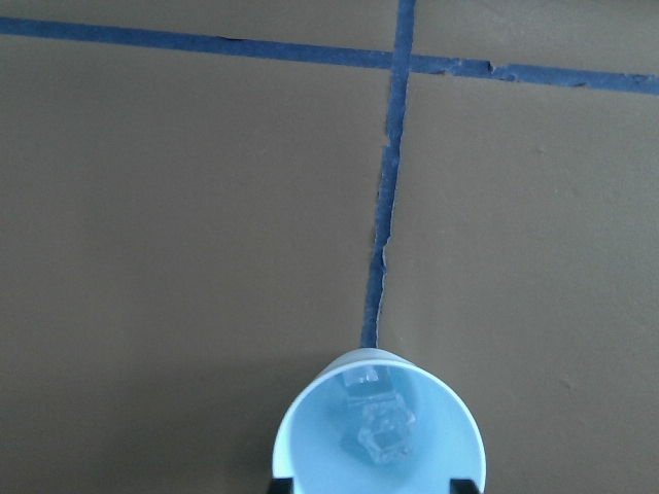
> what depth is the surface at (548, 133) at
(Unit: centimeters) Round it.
Looks like 26cm.
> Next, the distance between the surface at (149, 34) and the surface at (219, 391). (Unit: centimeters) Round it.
They're about 20cm apart.
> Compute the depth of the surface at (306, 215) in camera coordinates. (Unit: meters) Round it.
I'd say 0.26m.
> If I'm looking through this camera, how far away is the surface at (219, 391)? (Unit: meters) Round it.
About 0.26m.
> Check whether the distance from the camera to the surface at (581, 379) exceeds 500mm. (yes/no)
No.
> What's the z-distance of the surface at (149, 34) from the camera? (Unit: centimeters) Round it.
27cm from the camera.
